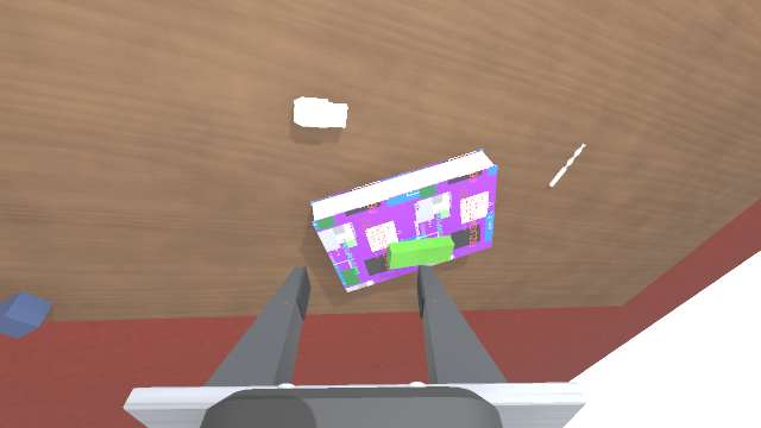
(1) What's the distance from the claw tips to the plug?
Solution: approx. 0.162 m
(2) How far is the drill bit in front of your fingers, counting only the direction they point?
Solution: approx. 0.231 m
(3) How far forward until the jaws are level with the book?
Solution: approx. 0.162 m
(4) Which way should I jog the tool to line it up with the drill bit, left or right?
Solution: right
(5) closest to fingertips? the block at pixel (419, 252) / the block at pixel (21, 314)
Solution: the block at pixel (419, 252)
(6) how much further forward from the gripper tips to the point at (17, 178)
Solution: approx. 0.119 m
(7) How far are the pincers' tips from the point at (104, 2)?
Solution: approx. 0.225 m
